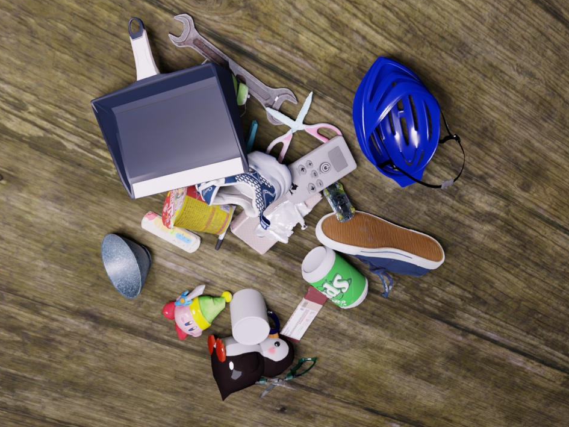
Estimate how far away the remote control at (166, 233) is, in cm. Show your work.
Edge pixels: (143, 217), (199, 247)
True size parallel to the image plane ≈ 12.9 cm
Size in pixels = √((199 − 143)² + (247 − 217)²) = 64 px
Focal length ≈ 550 px
Depth = focal length × true size / size in pixels = 550 × 12.9 / 64 = 110.9 cm
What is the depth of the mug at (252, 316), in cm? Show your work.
Edge pixels: (250, 288), (250, 345)
True size parallel to the image plane ≈ 12.3 cm
Size in pixels = 345 − 288 = 57 px
Depth = focal length × true size / size in pixels = 550 × 12.3 / 57 = 118.7 cm
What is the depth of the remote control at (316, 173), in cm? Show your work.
Edge pixels: (285, 194), (351, 152)
True size parallel to the image plane ≈ 14.8 cm
Size in pixels = √((351 − 285)² + (194 − 152)²) = 78 px
Depth = focal length × true size / size in pixels = 550 × 14.8 / 78 = 104.4 cm
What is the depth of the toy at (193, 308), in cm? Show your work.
Edge pixels: (176, 332), (232, 294)
True size parallel to the image plane ≈ 14.5 cm
Size in pixels = √((232 − 176)² + (332 − 294)²) = 68 px
Depth = focal length × true size / size in pixels = 550 × 14.5 / 68 = 117.3 cm
